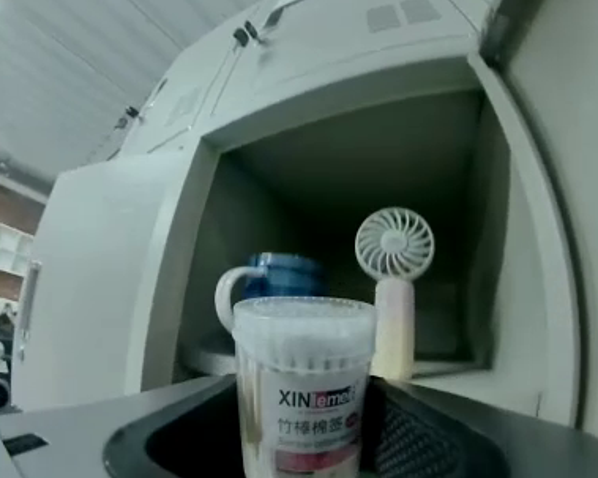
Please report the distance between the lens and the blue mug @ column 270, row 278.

That's 19.5 cm.

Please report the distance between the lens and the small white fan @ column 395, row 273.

That's 17.0 cm.

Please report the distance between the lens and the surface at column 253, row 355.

That's 7.2 cm.

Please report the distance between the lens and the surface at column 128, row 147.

That's 38.6 cm.

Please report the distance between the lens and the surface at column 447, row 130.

That's 21.2 cm.

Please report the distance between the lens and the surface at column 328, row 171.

That's 30.4 cm.

